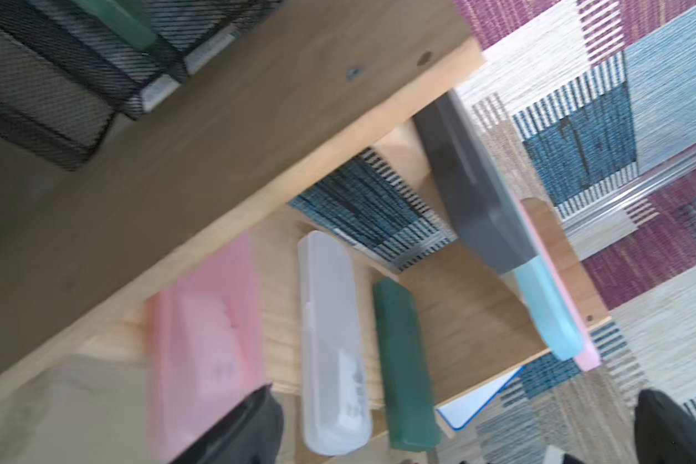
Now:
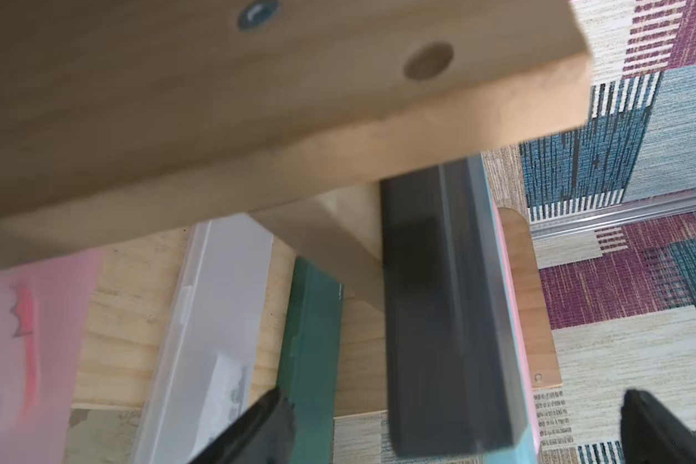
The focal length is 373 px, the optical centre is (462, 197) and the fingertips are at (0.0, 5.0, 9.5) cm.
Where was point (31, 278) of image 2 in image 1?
[230, 294]
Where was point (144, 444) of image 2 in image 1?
[308, 410]
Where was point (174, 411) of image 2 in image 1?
[322, 388]
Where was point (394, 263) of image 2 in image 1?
[436, 167]
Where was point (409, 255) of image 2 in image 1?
[440, 158]
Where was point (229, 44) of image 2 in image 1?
[346, 85]
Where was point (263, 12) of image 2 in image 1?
[355, 71]
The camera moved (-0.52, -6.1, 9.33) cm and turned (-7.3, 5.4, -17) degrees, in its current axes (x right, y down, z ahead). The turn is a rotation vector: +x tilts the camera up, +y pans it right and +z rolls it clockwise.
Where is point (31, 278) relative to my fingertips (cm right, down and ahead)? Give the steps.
Same point in image 1: (230, 294)
Lens distortion: small
Corrected for the turn = (230, 294) rotated by (7.3, -5.4, 17) degrees = (169, 170)
Disparity in x = 169 - 31 = 138 px
Pixels from centre = 169 - 462 = -293 px
Depth = (focal length × move right - pixels from centre × move ahead) / disparity = (373 × (-0.52) - (-293) × 9.33) / 138 = (-193.96 - (-2733.69)) / 138 = 2539.73 / 138 = 18.4 cm
Right of the camera ≈ -21.3 cm
Down from the camera ≈ 3.8 cm
From the fingertips = (right, down, depth) - fingertips = (-21.3, 3.8, 18.4) - (0.0, 5.0, 9.5) = (-21.3, -1.2, 8.9) cm
Would the fingertips close on that exact spot? no
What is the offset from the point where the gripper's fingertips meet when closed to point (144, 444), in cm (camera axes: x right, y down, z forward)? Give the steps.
Same point in image 1: (308, 410)
Lens distortion: small
Corrected for the turn = (308, 410) rotated by (7.3, -5.4, 17) degrees = (226, 303)
Disparity in y = 303 - 444 = -141 px
Pixels from centre = 303 - 197 = 106 px
Depth = (focal length × move down - pixels from centre × move ahead) / disparity = (373 × (-6.1) - 106 × 9.33) / (-141) = (-2275.3 - 988.98) / (-141) = -3264.28 / (-141) = 23.2 cm
Right of the camera ≈ -19.8 cm
Down from the camera ≈ 14.5 cm
From the fingertips = (right, down, depth) - fingertips = (-19.8, 14.5, 23.2) - (0.0, 5.0, 9.5) = (-19.8, 9.5, 13.7) cm
Would the fingertips close on that exact spot? no
